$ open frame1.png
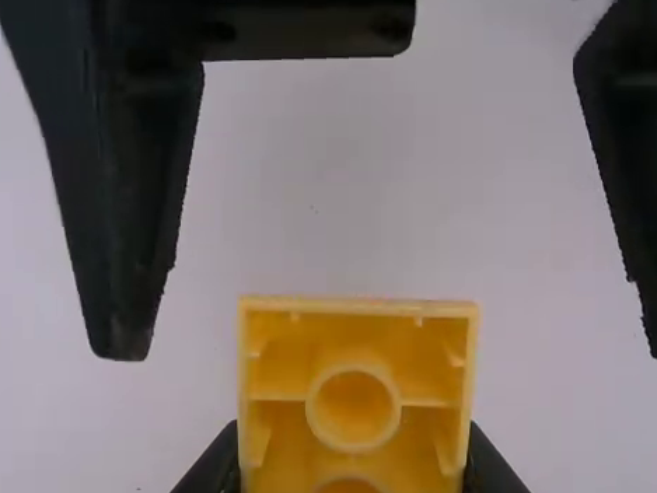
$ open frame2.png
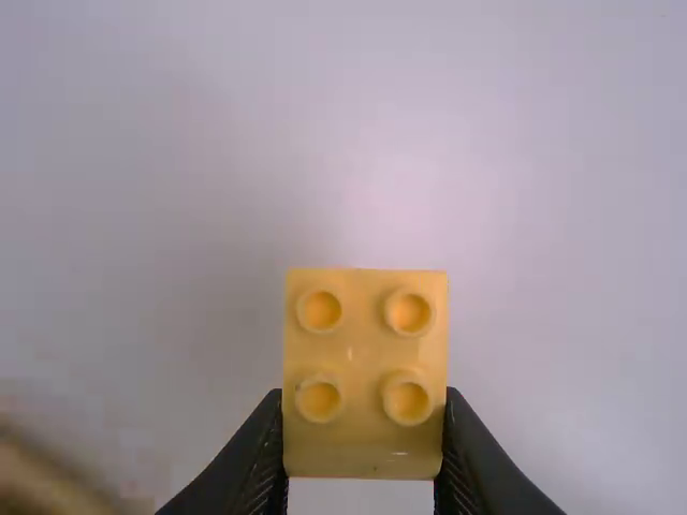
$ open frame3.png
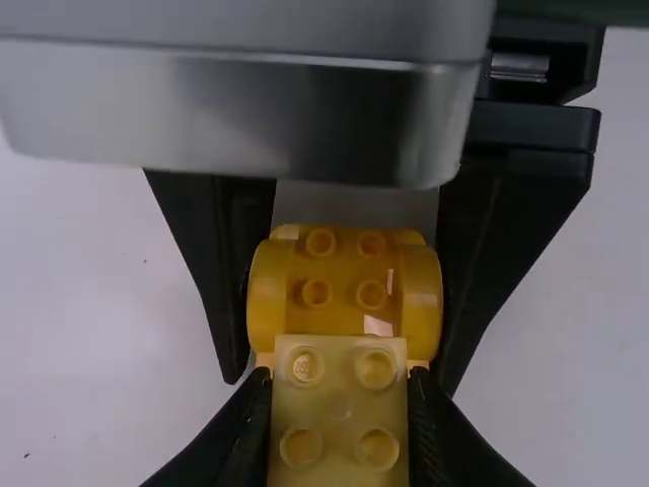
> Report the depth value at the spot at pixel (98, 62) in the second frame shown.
Close to 15.3 cm.
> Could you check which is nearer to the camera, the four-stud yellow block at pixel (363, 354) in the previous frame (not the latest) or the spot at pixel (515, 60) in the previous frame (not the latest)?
The four-stud yellow block at pixel (363, 354) in the previous frame (not the latest) is nearer.
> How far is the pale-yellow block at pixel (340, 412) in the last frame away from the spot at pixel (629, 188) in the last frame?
Best guess: 14.7 cm.
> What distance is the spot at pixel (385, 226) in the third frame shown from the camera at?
Roughly 15.6 cm.
